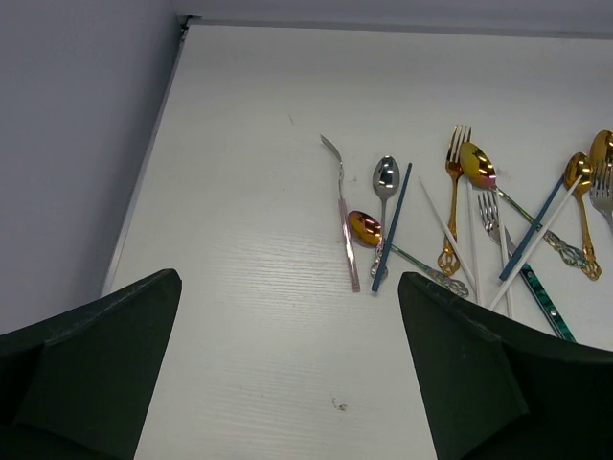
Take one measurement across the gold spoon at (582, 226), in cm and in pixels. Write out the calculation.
Physical size ≈ 15.3 cm
Edge pixels: (576, 153), (586, 274)
Size in the image = √((586 - 576)² + (274 - 153)²) = 121 px
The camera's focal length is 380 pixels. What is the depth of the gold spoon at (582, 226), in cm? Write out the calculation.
Depth = focal length × physical size / size in the image = 380 × 15.3 / 121 = 48.0 cm
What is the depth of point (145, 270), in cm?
45.5
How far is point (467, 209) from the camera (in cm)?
46.6
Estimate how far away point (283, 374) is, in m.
0.401
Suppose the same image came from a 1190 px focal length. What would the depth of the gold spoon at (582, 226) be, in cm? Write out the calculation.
Depth = focal length × physical size / size in the image = 1190 × 15.3 / 121 = 150.5 cm
